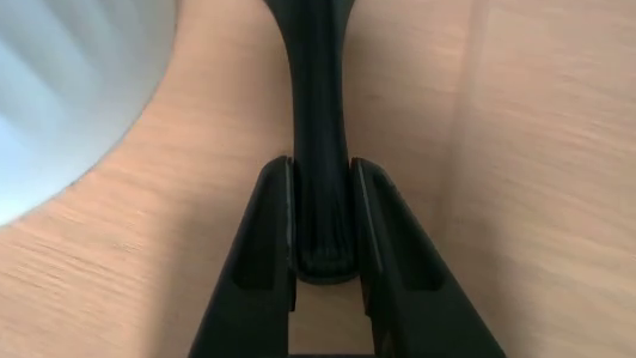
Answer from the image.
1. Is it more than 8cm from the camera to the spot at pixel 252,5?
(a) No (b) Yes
b
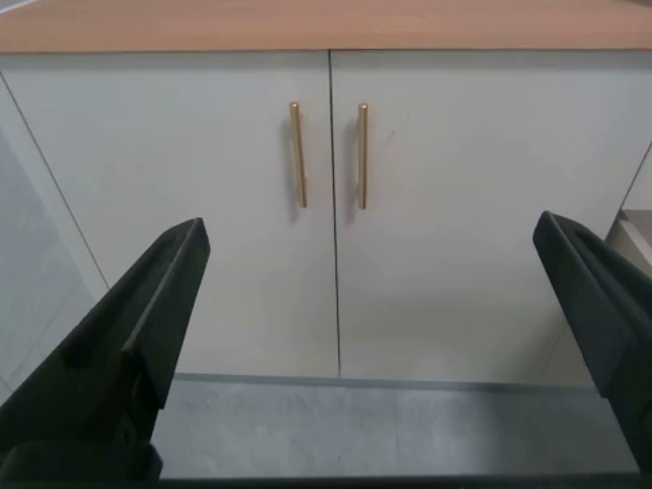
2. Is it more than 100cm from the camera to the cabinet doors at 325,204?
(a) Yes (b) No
b
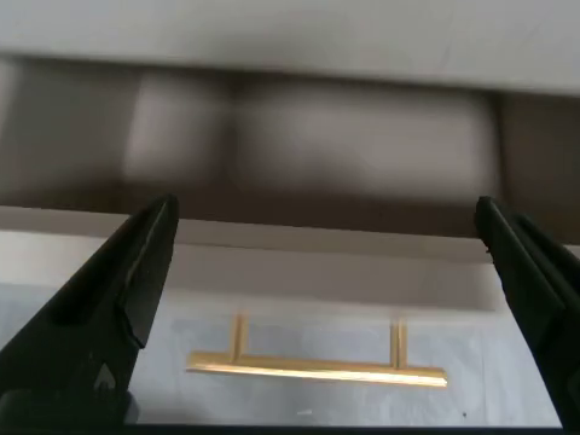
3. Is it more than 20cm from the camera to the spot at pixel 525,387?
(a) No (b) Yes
b
